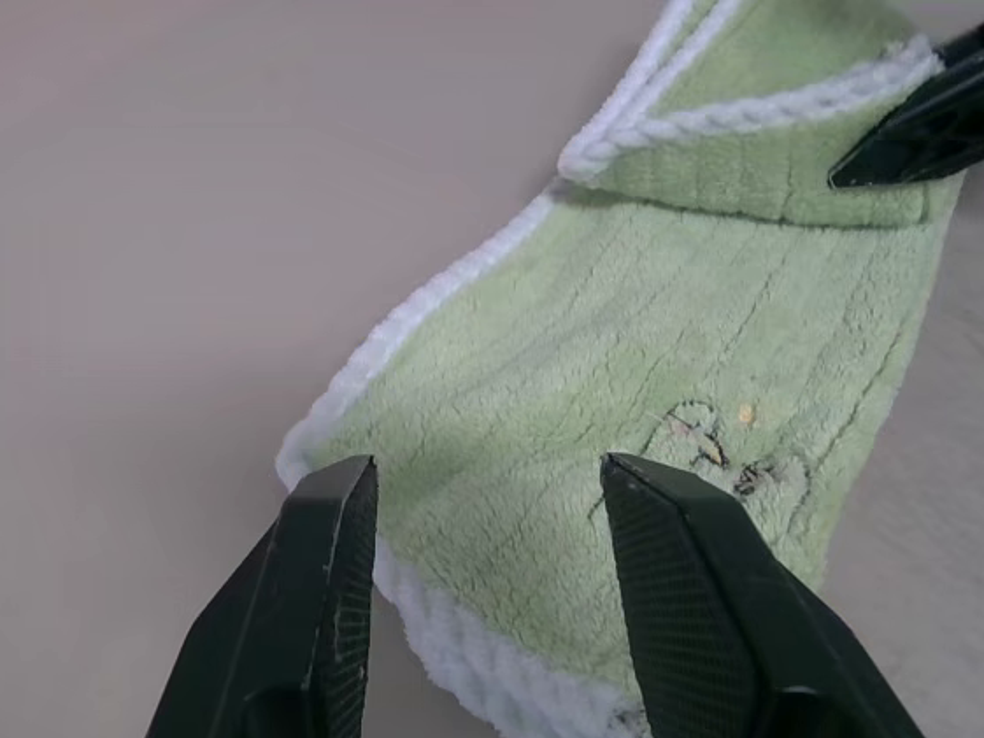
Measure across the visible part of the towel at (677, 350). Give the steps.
Physical size ≈ 11.3 cm
Opposite edges: (495, 235), (861, 466)
Size in the image = √((861 − 495)² + (466 − 235)²) = 433 px
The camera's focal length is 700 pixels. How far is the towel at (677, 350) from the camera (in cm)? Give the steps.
Distance from the camera = focal length × physical size ÷ size in the image = 700 × 11.3 ÷ 433 = 18.3 cm
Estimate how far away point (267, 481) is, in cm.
16.0
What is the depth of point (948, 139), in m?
0.18
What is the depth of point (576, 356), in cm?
16.9
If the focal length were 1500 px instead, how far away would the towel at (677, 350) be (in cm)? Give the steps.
Distance from the camera = focal length × physical size ÷ size in the image = 1500 × 11.3 ÷ 433 = 39.1 cm
